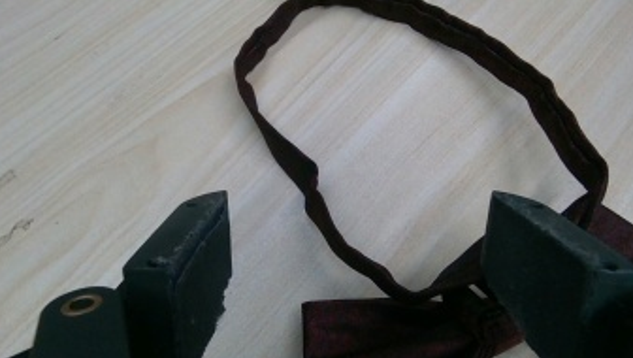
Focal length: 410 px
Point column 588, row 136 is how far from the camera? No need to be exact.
16 centimeters

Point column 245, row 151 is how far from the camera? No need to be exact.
17 centimeters

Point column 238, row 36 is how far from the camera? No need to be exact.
20 centimeters

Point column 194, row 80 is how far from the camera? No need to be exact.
19 centimeters

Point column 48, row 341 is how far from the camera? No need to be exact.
6 centimeters

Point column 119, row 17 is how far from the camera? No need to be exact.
21 centimeters

